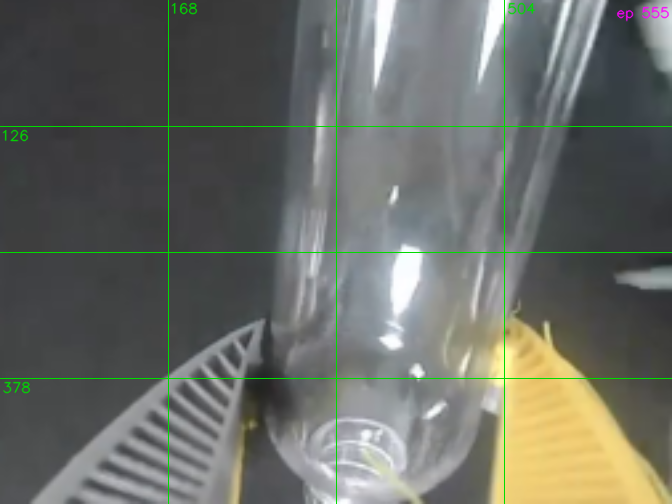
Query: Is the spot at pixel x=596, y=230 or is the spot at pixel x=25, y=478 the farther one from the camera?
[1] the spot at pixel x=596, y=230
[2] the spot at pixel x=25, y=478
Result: 2
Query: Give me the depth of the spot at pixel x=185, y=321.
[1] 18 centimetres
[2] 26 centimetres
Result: 2
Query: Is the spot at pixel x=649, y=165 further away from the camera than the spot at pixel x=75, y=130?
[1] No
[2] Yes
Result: 1
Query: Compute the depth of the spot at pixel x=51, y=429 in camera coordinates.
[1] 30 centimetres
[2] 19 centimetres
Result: 1
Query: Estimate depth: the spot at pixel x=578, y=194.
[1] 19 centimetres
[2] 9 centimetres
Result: 1
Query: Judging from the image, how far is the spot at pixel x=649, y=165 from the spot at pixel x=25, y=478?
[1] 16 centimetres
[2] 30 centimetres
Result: 2
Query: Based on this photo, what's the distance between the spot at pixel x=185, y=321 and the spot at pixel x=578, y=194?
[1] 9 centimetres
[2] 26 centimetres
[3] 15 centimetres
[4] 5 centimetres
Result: 3
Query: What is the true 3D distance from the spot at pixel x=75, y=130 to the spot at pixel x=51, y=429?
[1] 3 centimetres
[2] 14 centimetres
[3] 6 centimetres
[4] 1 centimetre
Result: 2
